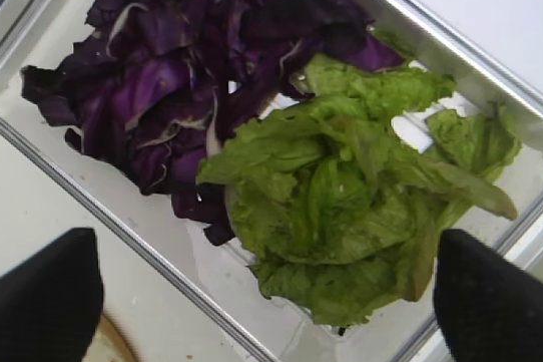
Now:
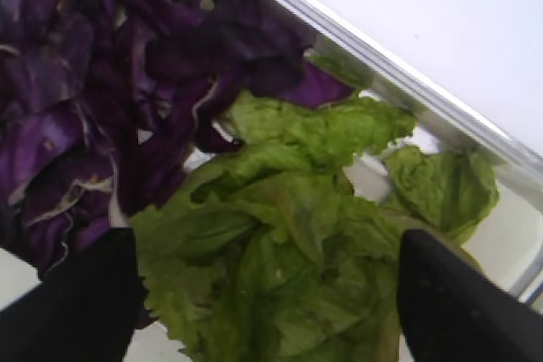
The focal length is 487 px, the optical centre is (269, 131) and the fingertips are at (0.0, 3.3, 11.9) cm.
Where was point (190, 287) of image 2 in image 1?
[266, 204]
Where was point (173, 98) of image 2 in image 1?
[259, 58]
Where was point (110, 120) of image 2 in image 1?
[213, 67]
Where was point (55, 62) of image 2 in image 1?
[178, 17]
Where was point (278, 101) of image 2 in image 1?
[343, 64]
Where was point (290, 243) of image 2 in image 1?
[353, 162]
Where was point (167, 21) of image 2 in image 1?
out of view
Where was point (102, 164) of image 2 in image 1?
[197, 108]
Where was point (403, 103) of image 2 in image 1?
[447, 69]
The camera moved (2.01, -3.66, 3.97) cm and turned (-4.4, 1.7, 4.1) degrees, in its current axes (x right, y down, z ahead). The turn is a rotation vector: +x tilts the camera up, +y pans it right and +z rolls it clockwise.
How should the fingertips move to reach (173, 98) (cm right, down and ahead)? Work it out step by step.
In image 1: (259, 58)
Lens distortion: small
Corrected for the turn = (259, 58) rotated by (4.4, -1.7, -4.1) degrees = (238, 21)
Shift in y = 21 - 98 = -77 px
Pixels from centre = 21 - 131 = -110 px
Depth = (focal length * move down - pixels from centre * move ahead) / shift = (487 * (-3.66) - (-110) * 3.97) / (-77) = (-1782.42 - (-436.7)) / (-77) = -1345.72 / (-77) = 17.5 cm
Right of the camera = (x - centre x) * depth / focal length = (173 - 269) * 17.5 / 487 = -3.4 cm
Down from the camera = (y - centre y) * depth / focal length = (98 - 131) * 17.5 / 487 = -1.2 cm
From the fingertips = (right, down, depth) - fingertips = (-3.4, -1.2, 17.5) - (0.0, 3.3, 11.9) = (-3.4, -4.5, 5.6) cm
Is that point where the fingertips would close? no
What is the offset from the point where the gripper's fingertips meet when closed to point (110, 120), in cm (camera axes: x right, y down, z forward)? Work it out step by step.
In image 1: (213, 67)
Lens distortion: small
Corrected for the turn = (213, 67) rotated by (4.4, -1.7, -4.1) degrees = (192, 33)
Shift in y = 33 - 120 = -87 px
Pixels from centre = 33 - 131 = -98 px
Depth = (focal length * move down - pixels from centre * move ahead) / shift = (487 * (-3.66) - (-98) * 3.97) / (-87) = (-1782.42 - (-389.06)) / (-87) = -1393.36 / (-87) = 16.0 cm
Right of the camera = (x - centre x) * depth / focal length = (110 - 269) * 16.0 / 487 = -5.2 cm
Down from the camera = (y - centre y) * depth / focal length = (120 - 131) * 16.0 / 487 = -0.4 cm
From the fingertips = (right, down, depth) - fingertips = (-5.2, -0.4, 16.0) - (0.0, 3.3, 11.9) = (-5.2, -3.7, 4.1) cm
Is that point where the fingertips would close? no
